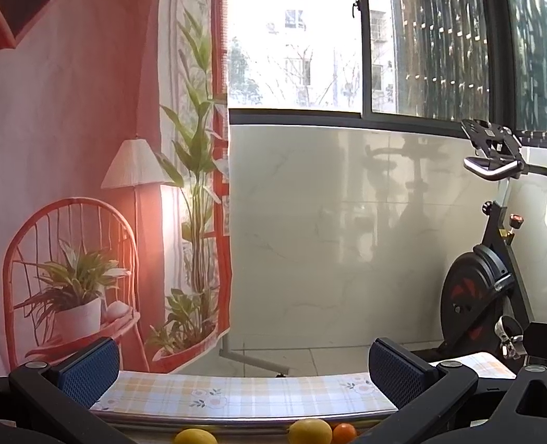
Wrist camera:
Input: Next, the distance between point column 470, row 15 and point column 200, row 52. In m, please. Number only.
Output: 1.48
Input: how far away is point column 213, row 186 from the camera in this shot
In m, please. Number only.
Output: 1.30
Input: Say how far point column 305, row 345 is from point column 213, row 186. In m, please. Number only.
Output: 0.85
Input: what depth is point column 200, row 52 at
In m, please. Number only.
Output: 1.16
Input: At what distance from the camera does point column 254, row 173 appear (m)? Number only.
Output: 1.53
